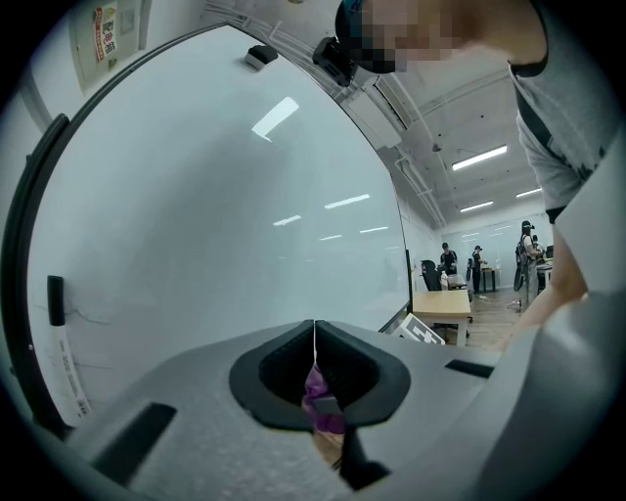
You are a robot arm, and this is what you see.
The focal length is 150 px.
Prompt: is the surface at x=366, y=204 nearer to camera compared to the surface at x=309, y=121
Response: No.

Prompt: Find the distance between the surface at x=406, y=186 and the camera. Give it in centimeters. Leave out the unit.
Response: 326.5

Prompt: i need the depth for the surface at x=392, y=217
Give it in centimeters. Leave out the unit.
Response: 70.5

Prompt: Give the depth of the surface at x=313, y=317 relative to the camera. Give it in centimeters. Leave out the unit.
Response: 22.0

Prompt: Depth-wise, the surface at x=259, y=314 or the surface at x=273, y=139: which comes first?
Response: surface at x=259, y=314

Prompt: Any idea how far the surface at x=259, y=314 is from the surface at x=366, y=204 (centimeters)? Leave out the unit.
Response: 44.0

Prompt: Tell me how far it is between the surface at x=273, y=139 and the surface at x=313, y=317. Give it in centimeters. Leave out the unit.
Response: 30.1

